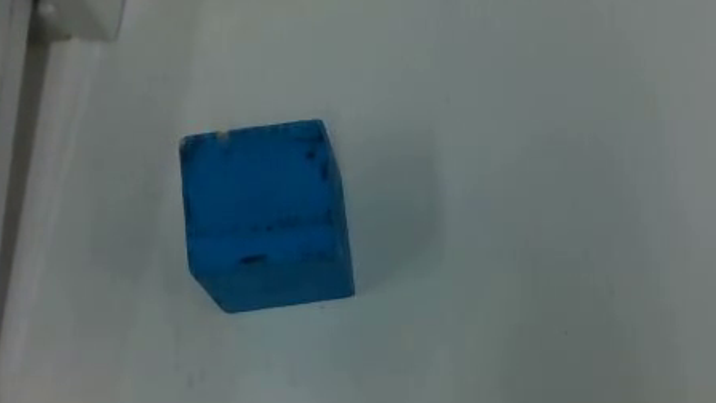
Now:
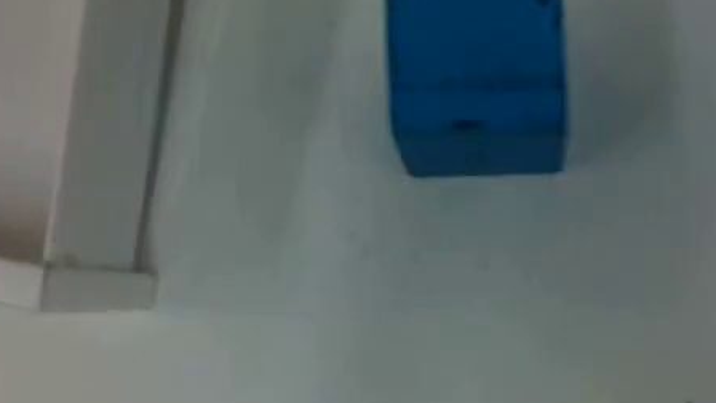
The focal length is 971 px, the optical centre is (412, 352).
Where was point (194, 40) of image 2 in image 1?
[31, 220]
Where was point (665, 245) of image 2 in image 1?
[451, 350]
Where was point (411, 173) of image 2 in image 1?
[225, 310]
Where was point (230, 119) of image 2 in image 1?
[66, 281]
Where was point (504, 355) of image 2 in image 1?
out of view
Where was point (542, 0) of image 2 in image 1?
[308, 158]
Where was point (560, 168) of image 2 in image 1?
[353, 292]
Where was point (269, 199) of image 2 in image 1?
[103, 346]
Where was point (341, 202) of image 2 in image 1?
[168, 342]
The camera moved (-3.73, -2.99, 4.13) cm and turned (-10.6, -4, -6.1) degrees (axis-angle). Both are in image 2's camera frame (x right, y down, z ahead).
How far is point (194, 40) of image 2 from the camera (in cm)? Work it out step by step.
Match in image 1: (31, 220)
Lens distortion: small
With the camera's turn undone = (31, 220) rotated by (10.6, 4, 6.1) degrees = (118, -2)
Shift in x = 118 − 194 = -76 px
Pixels from centre = 118 − 412 = -294 px
Depth = (focal length × move right − pixels from centre × move ahead) ÷ shift = (971 × (-3.73) − (-294) × 4.13) ÷ (-76) = (-3621.83 − (-1214.22)) ÷ (-76) = -2407.61 ÷ (-76) = 31.7 cm
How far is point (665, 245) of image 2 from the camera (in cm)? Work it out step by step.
Match in image 1: (451, 350)
Lens distortion: small
With the camera's turn undone = (451, 350) rotated by (10.6, 4, 6.1) degrees = (530, 176)
Shift in x = 530 − 665 = -135 px
Pixels from centre = 530 − 412 = 118 px
Depth = (focal length × move right − pixels from centre × move ahead) ÷ shift = (971 × (-3.73) − 118 × 4.13) ÷ (-135) = (-3621.83 − 487.34) ÷ (-135) = -4109.17 ÷ (-135) = 30.4 cm
